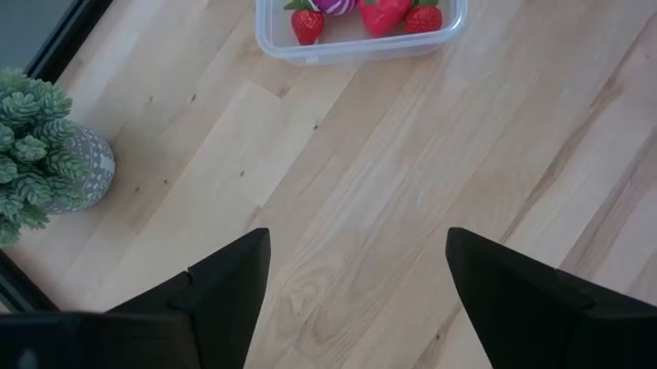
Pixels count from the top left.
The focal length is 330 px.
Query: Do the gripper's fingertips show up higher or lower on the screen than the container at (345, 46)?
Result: lower
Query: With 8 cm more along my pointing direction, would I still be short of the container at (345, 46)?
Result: yep
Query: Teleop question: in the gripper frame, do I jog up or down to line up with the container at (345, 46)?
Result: up
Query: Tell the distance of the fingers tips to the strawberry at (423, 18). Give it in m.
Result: approximately 0.250 m
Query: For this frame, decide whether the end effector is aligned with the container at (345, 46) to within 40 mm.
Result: nope
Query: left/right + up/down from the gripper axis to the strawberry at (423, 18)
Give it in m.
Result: right by 0.069 m, up by 0.095 m
